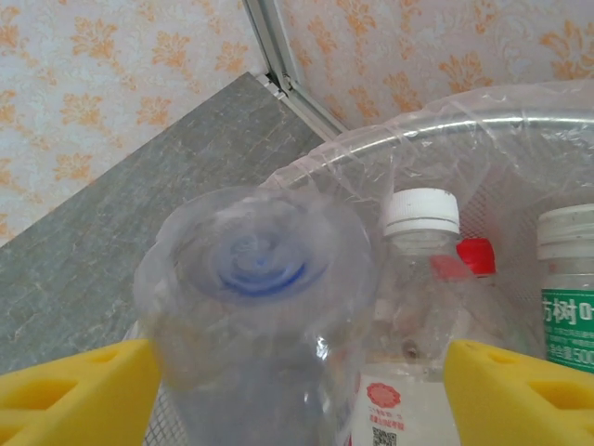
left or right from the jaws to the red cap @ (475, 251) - right
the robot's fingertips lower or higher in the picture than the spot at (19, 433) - higher
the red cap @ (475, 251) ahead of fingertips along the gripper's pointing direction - 8.9 centimetres
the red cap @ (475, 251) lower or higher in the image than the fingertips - higher
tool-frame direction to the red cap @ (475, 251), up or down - down
